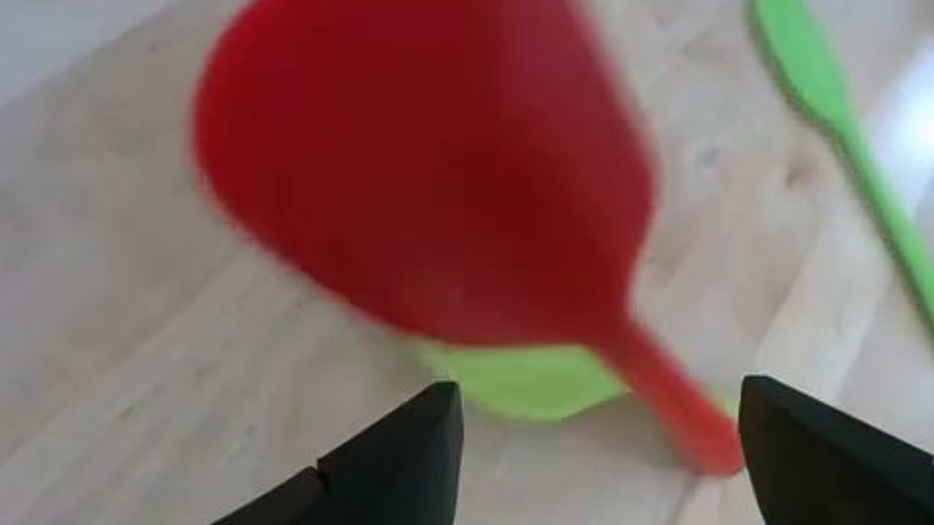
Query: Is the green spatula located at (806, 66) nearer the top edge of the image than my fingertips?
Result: yes
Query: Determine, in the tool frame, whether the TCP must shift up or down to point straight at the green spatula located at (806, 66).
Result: up
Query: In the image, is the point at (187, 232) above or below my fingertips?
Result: above
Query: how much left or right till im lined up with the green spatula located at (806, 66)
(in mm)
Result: right: 100 millimetres
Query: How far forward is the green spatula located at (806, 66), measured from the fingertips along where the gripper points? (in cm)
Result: 18.5 centimetres
